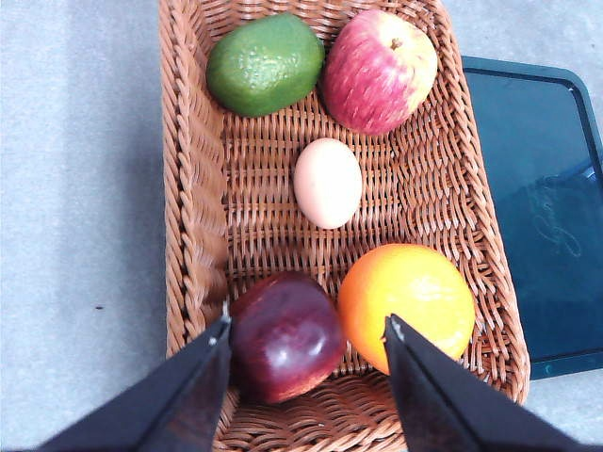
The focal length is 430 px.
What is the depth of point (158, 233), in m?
0.269
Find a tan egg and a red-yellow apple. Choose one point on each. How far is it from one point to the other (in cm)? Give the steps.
Tan egg: pixel (327, 176), depth ~ 25.9 cm
Red-yellow apple: pixel (382, 61), depth ~ 25.7 cm
Offset in the image plane ~ 7.6 cm
Depth offset = 25.9 - 25.7 = 0.2 cm
Distance = sqrt(offset in the image plane**2 + depth offset**2) = sqrt(7.6**2 + 0.2**2) = 7.6 cm
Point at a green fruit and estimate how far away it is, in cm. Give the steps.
Pixel: (265, 66)
Opposite edges: (211, 92), (318, 39)
Span in the image = sqrt((318 - 211)**2 + (92 - 39)**2) = 119 px
Real span ~ 7.5 cm
Distance = focal length * real span / span in the image = 430 * 7.5 / 119 = 27.1 cm
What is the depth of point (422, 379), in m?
0.093
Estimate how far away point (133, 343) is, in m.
0.248
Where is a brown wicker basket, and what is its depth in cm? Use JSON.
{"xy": [237, 228], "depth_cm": 27.3}
